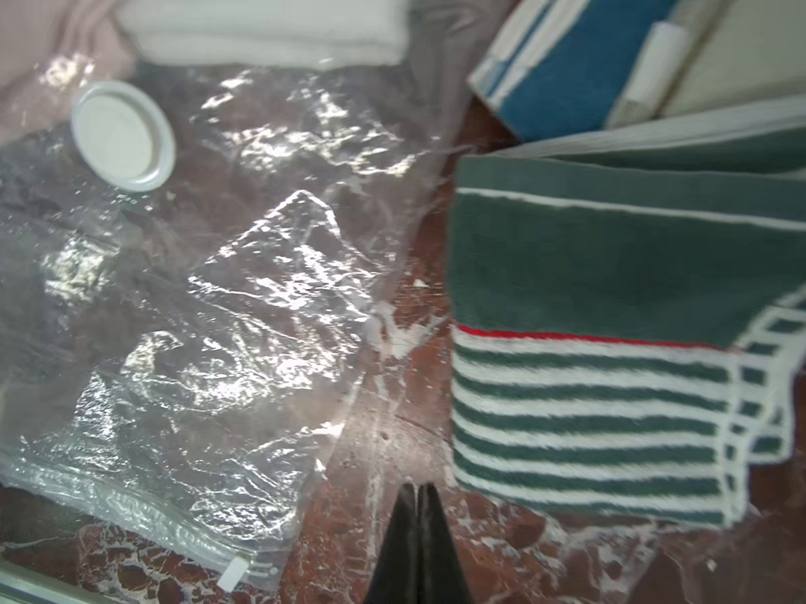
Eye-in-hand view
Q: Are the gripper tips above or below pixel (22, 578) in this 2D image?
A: In the 2D image, the gripper tips are above pixel (22, 578).
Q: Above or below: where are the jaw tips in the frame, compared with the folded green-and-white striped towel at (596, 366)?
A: In the frame, the jaw tips are below the folded green-and-white striped towel at (596, 366).
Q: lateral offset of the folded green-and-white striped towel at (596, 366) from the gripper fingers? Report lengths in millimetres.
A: From here, 97 millimetres right.
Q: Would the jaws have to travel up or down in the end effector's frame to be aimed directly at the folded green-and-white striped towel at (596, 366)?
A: Shift down.
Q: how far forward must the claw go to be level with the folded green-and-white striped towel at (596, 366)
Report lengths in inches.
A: Looks like 3.6 inches.
